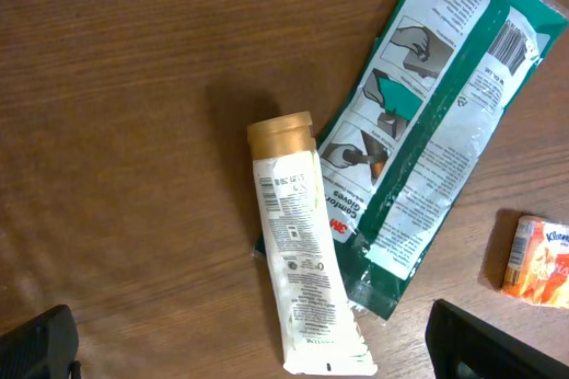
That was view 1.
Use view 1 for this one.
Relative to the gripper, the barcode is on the right.
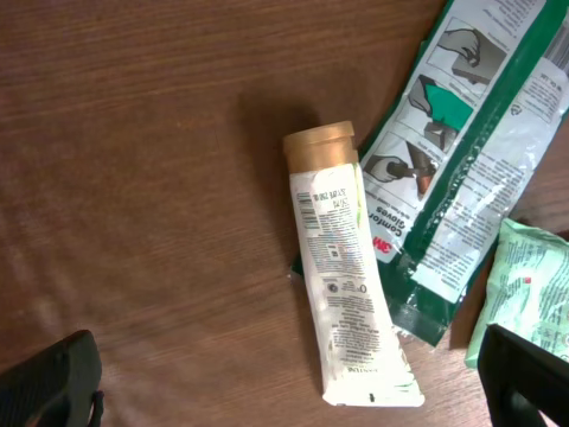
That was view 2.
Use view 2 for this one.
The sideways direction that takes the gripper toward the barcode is right.
